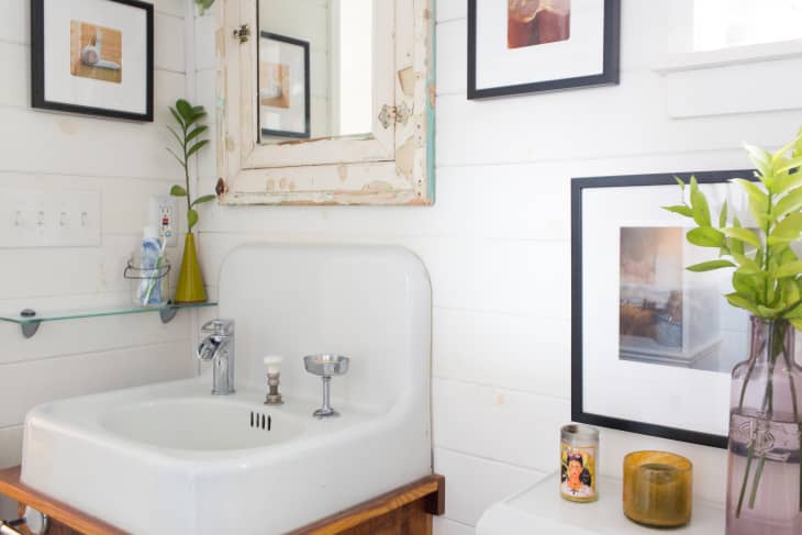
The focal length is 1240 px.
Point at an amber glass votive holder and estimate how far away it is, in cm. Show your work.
Position in the image: (658, 489)
Edges: (644, 452), (671, 526)
Span in the image = √((671 − 644)² + (526 − 452)²) = 79 px
Real span ≈ 10.9 cm
Depth = focal length × real span ÷ span in the image = 1240 × 10.9 ÷ 79 = 171.1 cm
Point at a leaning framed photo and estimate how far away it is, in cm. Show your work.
Position in the image: (650, 309)
Edges: (637, 177), (664, 436)
Span in the image = √((664 − 637)² + (436 − 177)²) = 260 px
Real span ≈ 38.8 cm
Depth = focal length × real span ÷ span in the image = 1240 × 38.8 ÷ 260 = 185.0 cm
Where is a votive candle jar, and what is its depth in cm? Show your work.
Position in the image: (579, 463)
Edges: (578, 424), (579, 501)
Span in the image = √((579 − 578)² + (501 − 424)²) = 77 px
Real span ≈ 11.1 cm
Depth = focal length × real span ÷ span in the image = 1240 × 11.1 ÷ 77 = 178.8 cm
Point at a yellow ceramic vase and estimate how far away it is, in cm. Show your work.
Position in the image: (190, 275)
Edges: (189, 232), (190, 302)
Span in the image = √((190 − 189)² + (302 − 232)²) = 70 px
Real span ≈ 14.2 cm
Depth = focal length × real span ÷ span in the image = 1240 × 14.2 ÷ 70 = 251.5 cm
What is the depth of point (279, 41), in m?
2.348
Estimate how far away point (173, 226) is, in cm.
253.4
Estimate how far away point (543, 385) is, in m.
1.979
